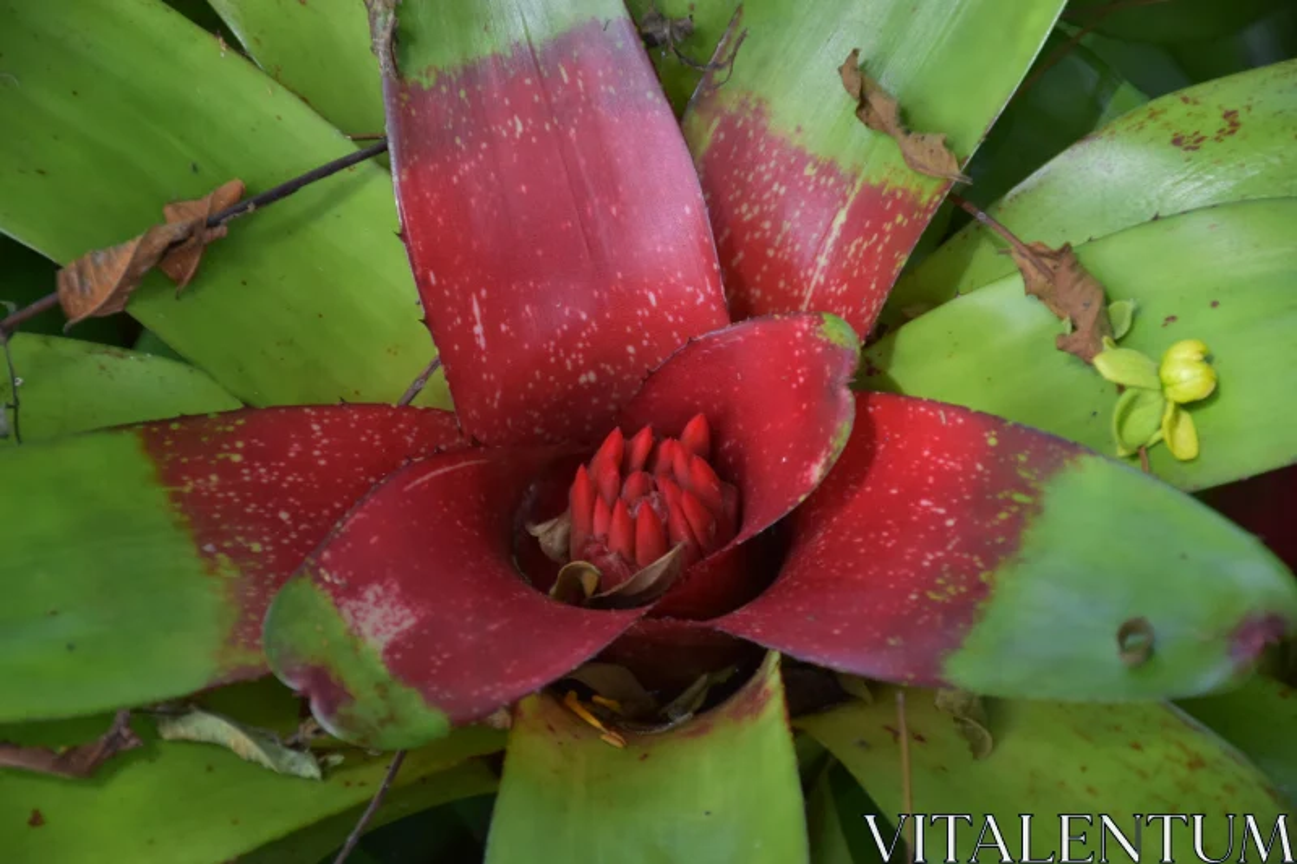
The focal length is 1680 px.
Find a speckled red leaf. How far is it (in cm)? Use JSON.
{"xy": [428, 605], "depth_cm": 40.1}
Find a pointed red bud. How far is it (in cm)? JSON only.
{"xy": [581, 511], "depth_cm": 44.4}
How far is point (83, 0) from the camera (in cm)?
48.0
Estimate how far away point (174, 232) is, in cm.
46.7
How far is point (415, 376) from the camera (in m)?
0.496
